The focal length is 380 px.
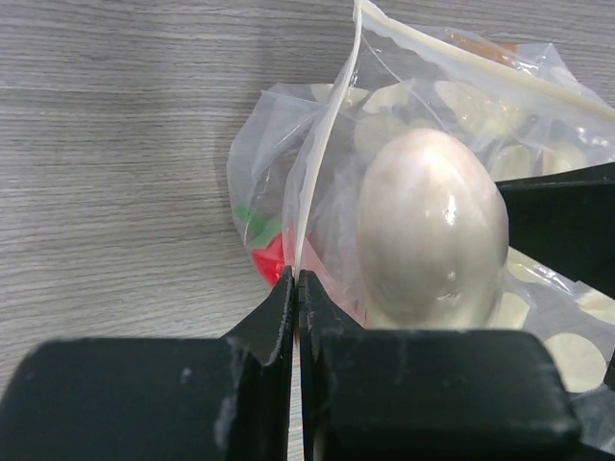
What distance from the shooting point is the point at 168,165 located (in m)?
0.186

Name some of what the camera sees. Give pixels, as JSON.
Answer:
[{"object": "red chili", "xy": [269, 261]}]

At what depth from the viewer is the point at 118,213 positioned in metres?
0.182

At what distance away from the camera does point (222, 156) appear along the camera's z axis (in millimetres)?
195

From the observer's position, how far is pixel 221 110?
19.1 cm

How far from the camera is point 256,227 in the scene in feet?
0.661

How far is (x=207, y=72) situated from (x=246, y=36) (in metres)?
0.028

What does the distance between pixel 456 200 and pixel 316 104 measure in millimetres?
115

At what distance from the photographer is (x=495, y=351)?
0.109 feet

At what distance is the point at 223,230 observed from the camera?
20.2 cm

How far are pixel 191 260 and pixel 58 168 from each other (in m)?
0.074

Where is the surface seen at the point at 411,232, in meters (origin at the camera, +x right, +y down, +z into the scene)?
(0.033, 0.000, 0.120)

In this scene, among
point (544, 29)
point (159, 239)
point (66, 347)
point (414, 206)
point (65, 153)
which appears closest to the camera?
point (66, 347)

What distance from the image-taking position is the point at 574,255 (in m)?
0.142

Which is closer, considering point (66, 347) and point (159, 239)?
point (66, 347)

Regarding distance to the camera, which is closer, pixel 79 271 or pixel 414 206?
pixel 414 206

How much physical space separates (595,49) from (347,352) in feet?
1.196

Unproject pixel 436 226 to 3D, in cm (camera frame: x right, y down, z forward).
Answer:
(4.0, -0.2, 11.9)
